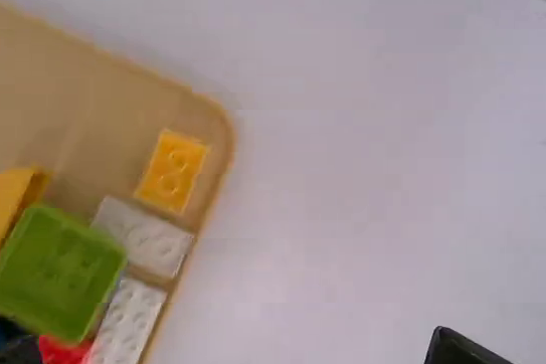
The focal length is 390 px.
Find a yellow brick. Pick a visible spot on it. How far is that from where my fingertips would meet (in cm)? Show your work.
Where the fingertips would meet: pixel (234, 352), depth: about 9.5 cm
Yellow brick: pixel (171, 171), depth: about 25.5 cm
Forward = object depth - fingertip depth = 25.5 - 9.5 = 16.0 cm
Right of the fingertips: about -4.0 cm
Down from the fingertips: about -5.9 cm
Total distance = sqrt(forward^2 + right^2 + down^2) = sqrt(16.0^2 + (-4.0)^2 + (-5.9)^2) = 17.5 cm
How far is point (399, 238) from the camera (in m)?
0.29
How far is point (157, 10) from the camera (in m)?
0.28
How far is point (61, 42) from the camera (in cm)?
26.7
